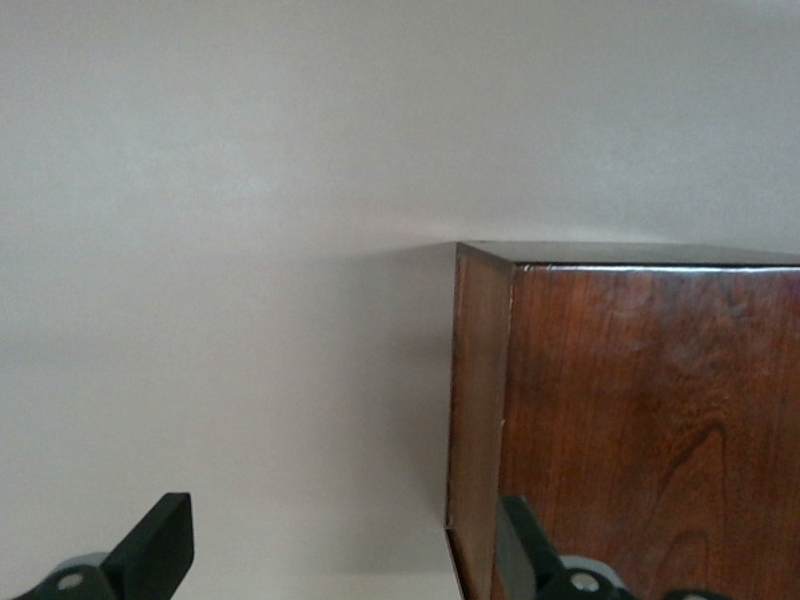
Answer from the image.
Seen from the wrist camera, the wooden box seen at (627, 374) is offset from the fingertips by 0.186 m to the right.
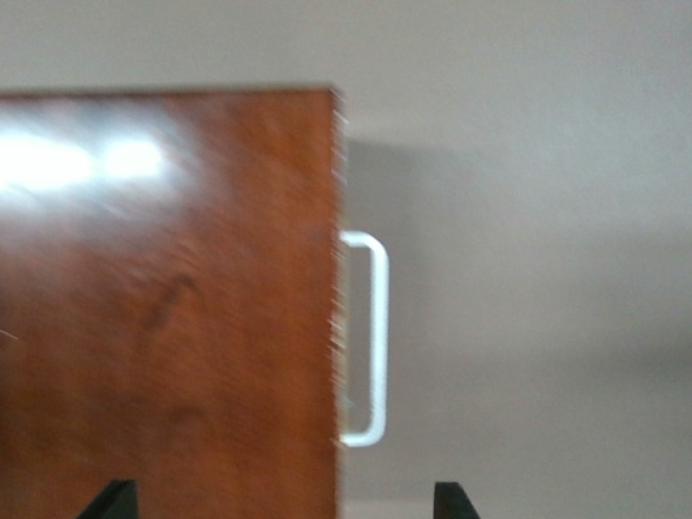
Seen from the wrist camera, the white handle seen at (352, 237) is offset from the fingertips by 0.047 m to the right.
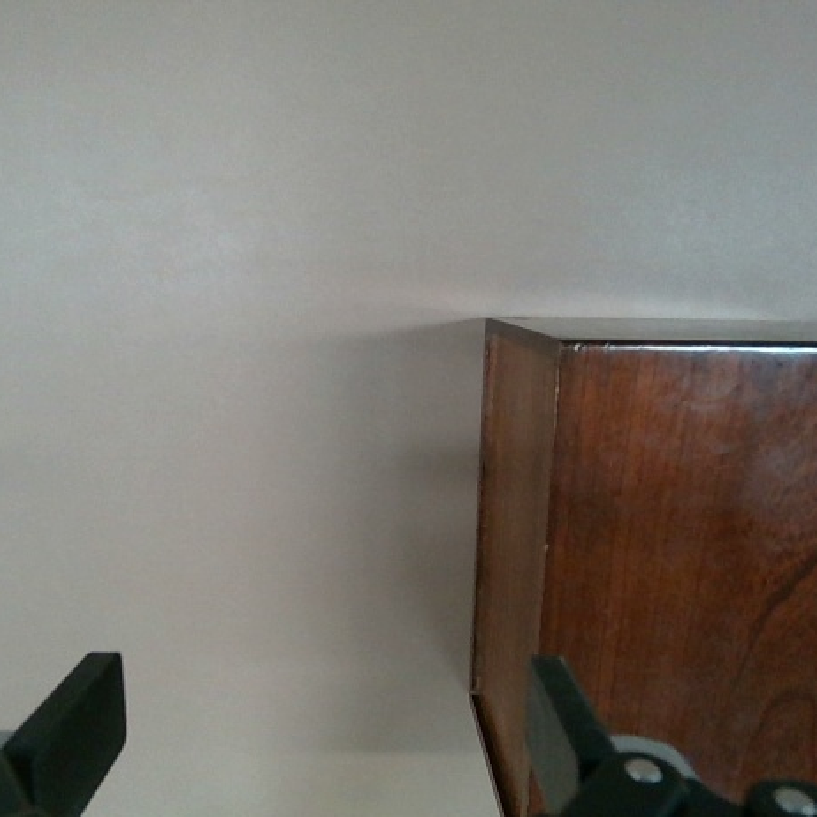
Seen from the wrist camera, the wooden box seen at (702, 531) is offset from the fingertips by 0.194 m to the right.
